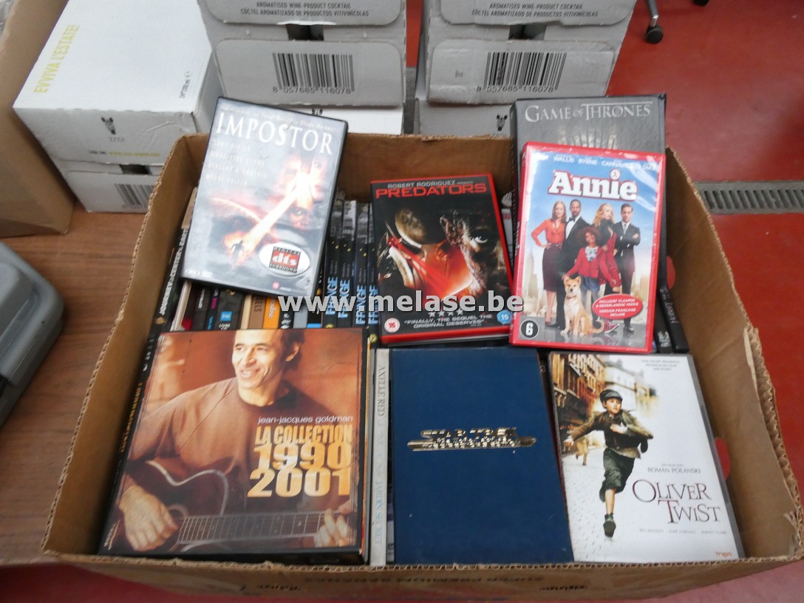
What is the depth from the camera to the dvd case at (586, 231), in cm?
53.5
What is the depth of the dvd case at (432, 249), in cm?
58.9
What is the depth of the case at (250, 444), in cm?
47.1
